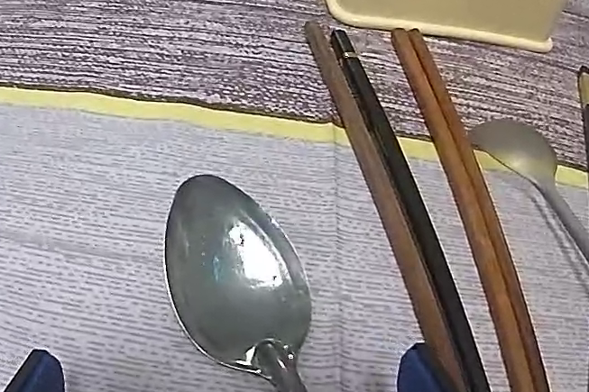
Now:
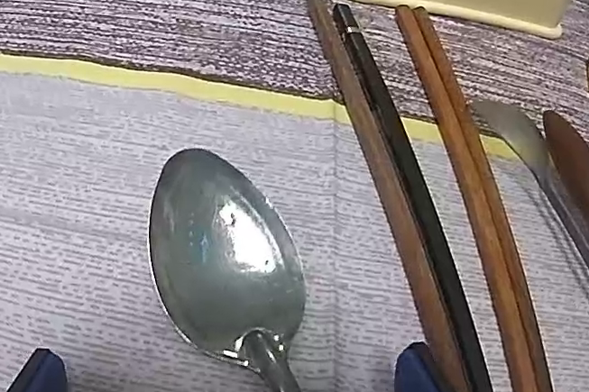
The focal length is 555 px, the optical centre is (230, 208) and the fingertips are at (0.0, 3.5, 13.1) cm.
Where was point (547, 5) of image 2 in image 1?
[536, 21]
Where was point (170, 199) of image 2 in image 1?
[182, 223]
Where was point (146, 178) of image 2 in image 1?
[160, 204]
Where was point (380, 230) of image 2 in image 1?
[380, 244]
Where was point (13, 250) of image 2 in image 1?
[38, 273]
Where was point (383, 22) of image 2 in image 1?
[379, 45]
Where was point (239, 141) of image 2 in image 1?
[245, 165]
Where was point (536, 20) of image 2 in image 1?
[526, 35]
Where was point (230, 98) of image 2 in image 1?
[235, 125]
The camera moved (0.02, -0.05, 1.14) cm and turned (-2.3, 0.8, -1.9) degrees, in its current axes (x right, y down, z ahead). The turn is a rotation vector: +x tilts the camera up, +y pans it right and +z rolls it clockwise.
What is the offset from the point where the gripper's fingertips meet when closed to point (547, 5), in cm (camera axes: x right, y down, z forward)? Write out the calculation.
Match in image 1: (536, 21)
Lens distortion: too large to triangulate
Depth ≈ 24.1 cm
Right of the camera ≈ 16.5 cm
Down from the camera ≈ -10.6 cm
From the fingertips = (right, down, depth) − fingertips = (16.5, -10.6, 24.1) − (0.0, 3.5, 13.1) = (16.5, -14.1, 11.0) cm
Between the fingers? no
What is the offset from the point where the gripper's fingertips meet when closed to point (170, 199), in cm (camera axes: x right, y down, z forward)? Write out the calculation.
Match in image 1: (182, 223)
Lens distortion: small
Without the rotation = (182, 223) rotated by (2.3, -0.8, 1.9) degrees = (174, 199)
Shift in x = 174 − 170 = 4 px, too small to triangulate
Depth ≈ 13.7 cm
Right of the camera = (x − centre x) × depth ÷ focal length = (170 − 230) × 13.7 ÷ 555 = -1.5 cm
Down from the camera = (y − centre y) × depth ÷ focal length = (199 − 208) × 13.7 ÷ 555 = -0.2 cm
From the fingertips = (right, down, depth) − fingertips = (-1.5, -0.2, 13.7) − (0.0, 3.5, 13.1) = (-1.5, -3.7, 0.6) cm
Between the fingers? no
